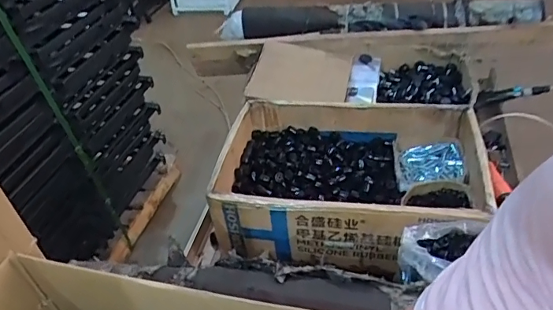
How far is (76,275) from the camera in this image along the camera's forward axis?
2.117 feet

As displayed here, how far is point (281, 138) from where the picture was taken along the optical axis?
1150mm

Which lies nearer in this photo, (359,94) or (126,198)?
(359,94)

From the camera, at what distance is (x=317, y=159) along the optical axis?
1091 mm

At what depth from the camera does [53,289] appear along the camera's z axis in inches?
29.00

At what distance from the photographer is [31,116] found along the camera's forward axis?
143.7 cm

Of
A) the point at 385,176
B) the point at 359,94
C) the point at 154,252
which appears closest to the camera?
the point at 385,176

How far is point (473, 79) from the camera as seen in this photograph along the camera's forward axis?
1.290 meters

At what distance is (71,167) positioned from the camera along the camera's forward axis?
159.1cm

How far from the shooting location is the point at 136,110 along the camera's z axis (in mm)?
2089

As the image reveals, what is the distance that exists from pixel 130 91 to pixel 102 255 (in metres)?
0.702

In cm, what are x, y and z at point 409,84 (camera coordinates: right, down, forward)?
(36.2, -19.3, 126.8)

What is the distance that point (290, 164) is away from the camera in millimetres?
1083

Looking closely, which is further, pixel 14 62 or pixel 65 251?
pixel 65 251

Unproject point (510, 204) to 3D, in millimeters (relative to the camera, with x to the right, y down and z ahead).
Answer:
(137, 29, 271)

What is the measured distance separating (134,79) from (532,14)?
150.8 cm

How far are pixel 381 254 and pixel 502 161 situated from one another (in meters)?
0.483

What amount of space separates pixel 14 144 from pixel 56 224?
347mm

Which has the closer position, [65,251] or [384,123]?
[384,123]

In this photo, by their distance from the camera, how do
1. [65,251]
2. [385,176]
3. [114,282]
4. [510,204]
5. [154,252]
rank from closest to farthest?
1. [510,204]
2. [114,282]
3. [385,176]
4. [65,251]
5. [154,252]

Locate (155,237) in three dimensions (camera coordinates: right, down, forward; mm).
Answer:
(-529, 360, 2030)

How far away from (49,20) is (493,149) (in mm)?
1531

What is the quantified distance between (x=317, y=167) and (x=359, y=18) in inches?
28.90
